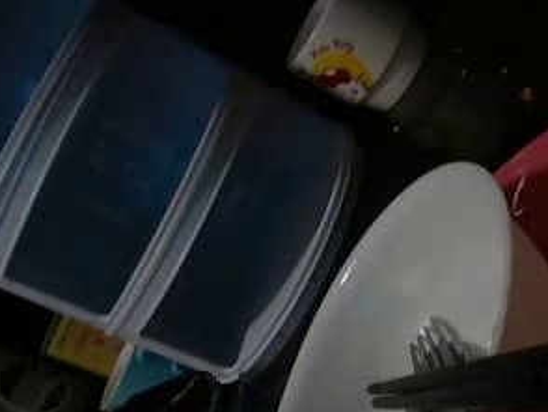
Q1. How far does pixel 314,112 lie from the point of view of this shot? I need it in mm. Number only.
A1. 614

Q2. pixel 280,274 vs the chopsticks at 541,368, which is further away
A2. pixel 280,274

Q3. distance pixel 314,112 and pixel 532,153
I need it in mm. Number only.
A3. 335

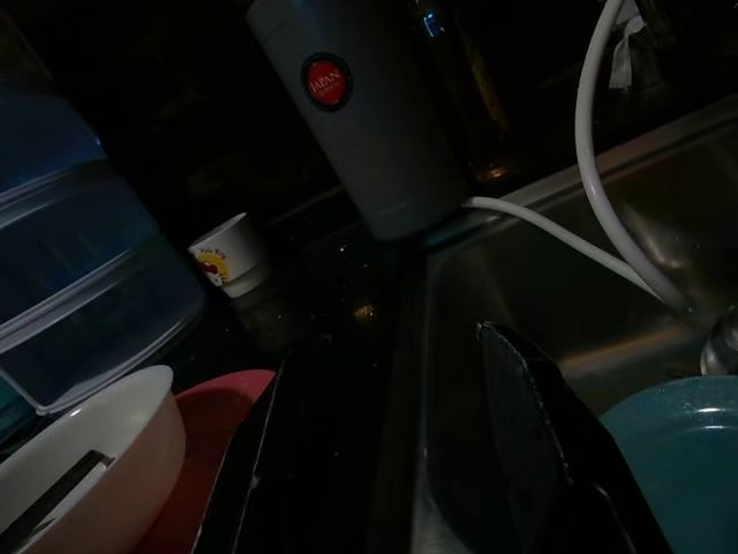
Q4. How far does pixel 117,461 lie from the point of view of this shot? I need it in mm. Number only.
A4. 188

Q5. pixel 441,454 vs pixel 407,117, which is further away
A5. pixel 407,117

Q6. distance pixel 329,91 and pixel 238,219
I need it in mm. Number only.
A6. 228

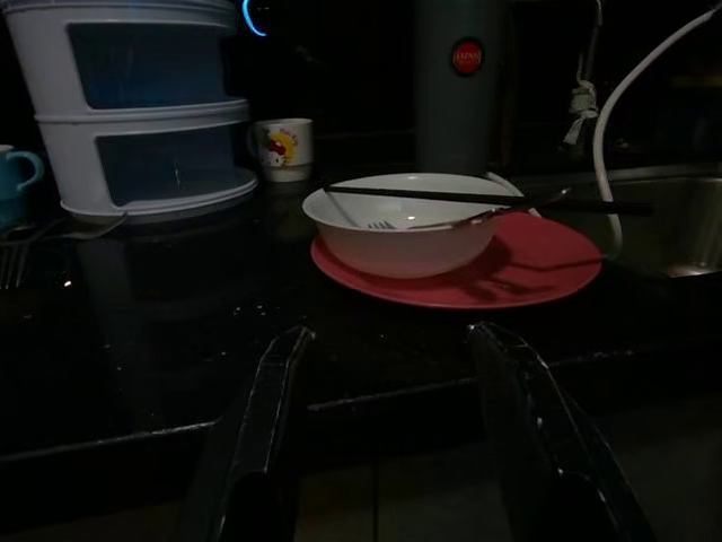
Q7. How far does pixel 255,124 lie from the point of view of this shot? I need it in mm. Number only.
A7. 645

Q8. pixel 378,226 vs pixel 447,261, which is further away
A8. pixel 378,226

Q9. distance pixel 522,442 and pixel 378,226
I need it in mm. Number only.
A9. 327

